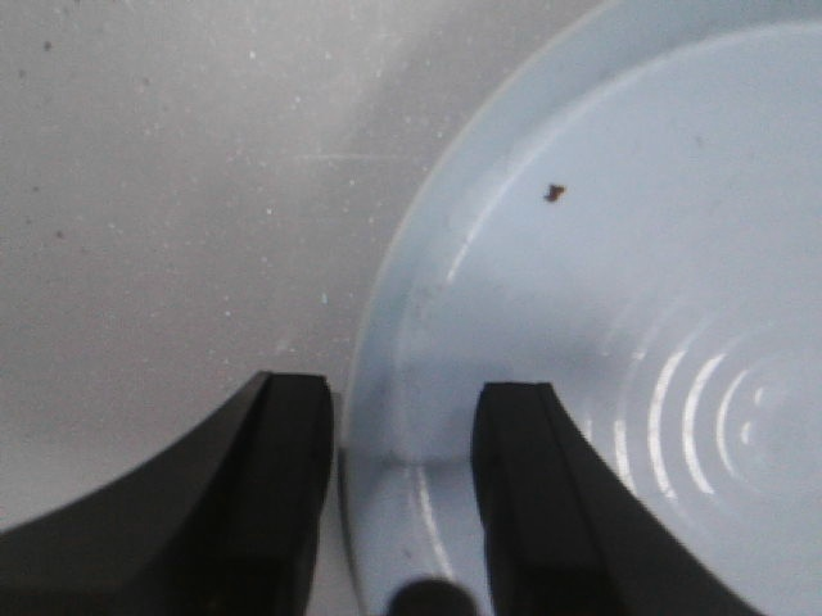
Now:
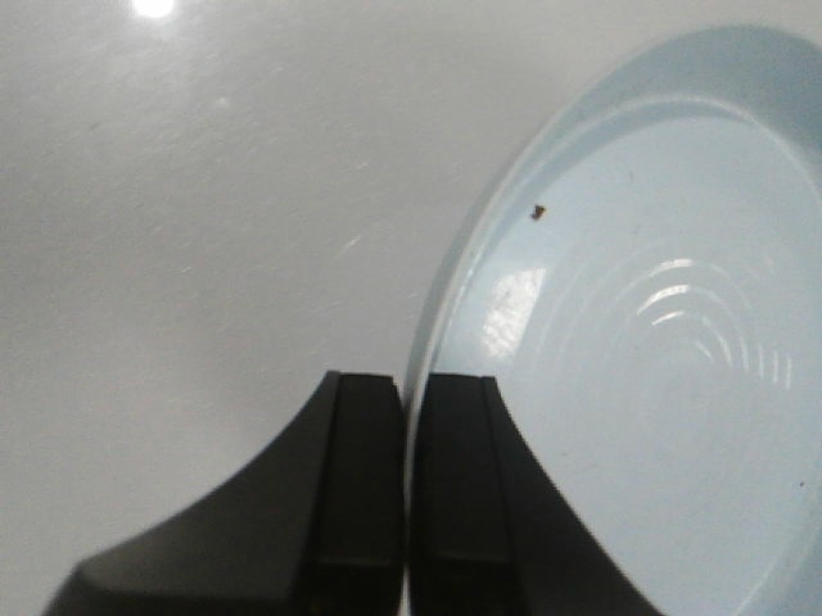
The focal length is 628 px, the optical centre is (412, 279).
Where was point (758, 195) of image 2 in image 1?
out of view
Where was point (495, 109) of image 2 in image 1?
out of view
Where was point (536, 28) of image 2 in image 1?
out of view
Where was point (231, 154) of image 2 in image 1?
out of view
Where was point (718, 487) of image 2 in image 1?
out of view
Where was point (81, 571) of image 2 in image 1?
on the gripper
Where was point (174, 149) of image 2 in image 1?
out of view
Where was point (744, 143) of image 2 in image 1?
out of view
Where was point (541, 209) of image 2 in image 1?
moved
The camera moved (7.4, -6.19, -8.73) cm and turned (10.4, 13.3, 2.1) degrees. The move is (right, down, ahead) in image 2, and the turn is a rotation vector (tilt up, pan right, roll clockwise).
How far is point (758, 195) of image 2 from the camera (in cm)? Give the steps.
In image 1: out of view, so can't triangulate
Estimated depth: about 16.0 cm
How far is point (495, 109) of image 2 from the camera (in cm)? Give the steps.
In image 1: out of view, so can't triangulate
Estimated depth: about 25.3 cm
